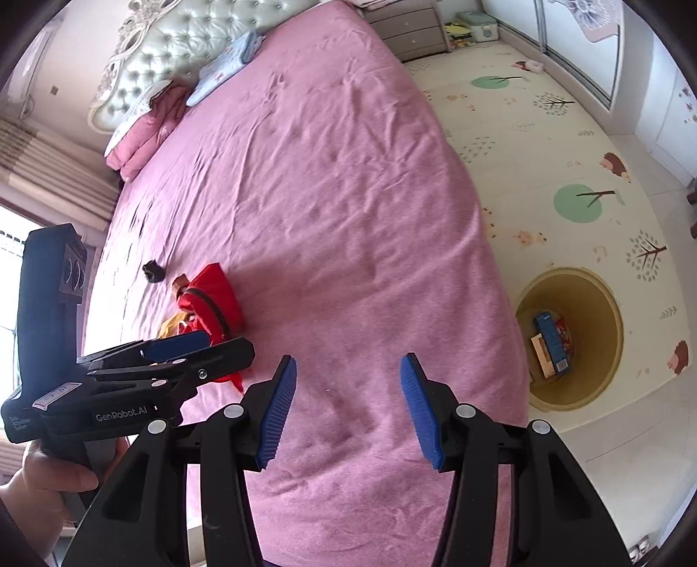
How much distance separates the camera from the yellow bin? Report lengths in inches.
21.5 inches

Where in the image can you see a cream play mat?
[545, 144]

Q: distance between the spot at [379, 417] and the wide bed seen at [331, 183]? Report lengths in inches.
12.6 inches

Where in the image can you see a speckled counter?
speckled counter not visible

